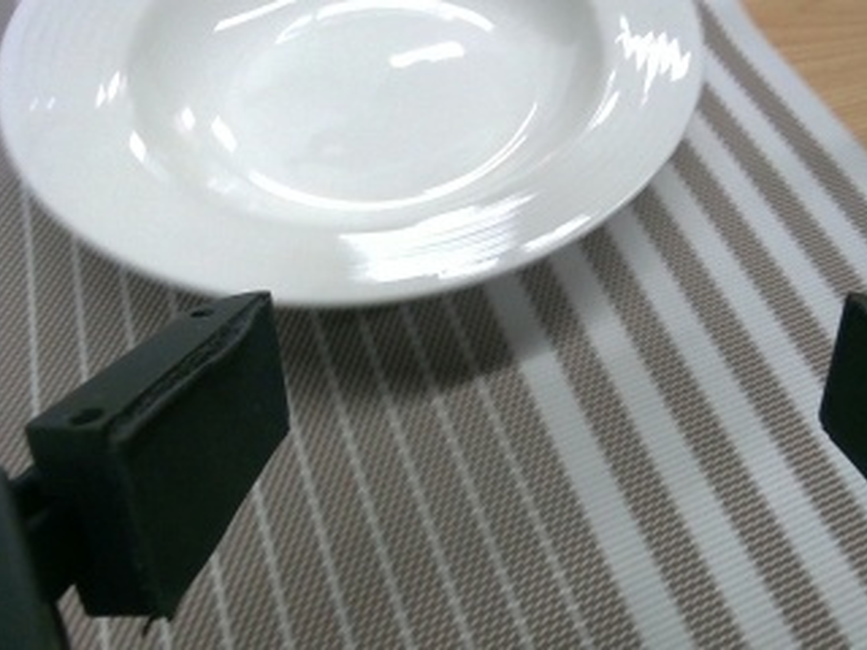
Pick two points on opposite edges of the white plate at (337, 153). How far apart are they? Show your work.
Real span ≈ 17.5 cm
Edge pixels: (12, 153), (670, 153)
Span in the image = 670 - 12 = 658 px
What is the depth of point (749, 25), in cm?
24.5
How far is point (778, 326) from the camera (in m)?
0.178
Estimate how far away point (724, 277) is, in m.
0.186
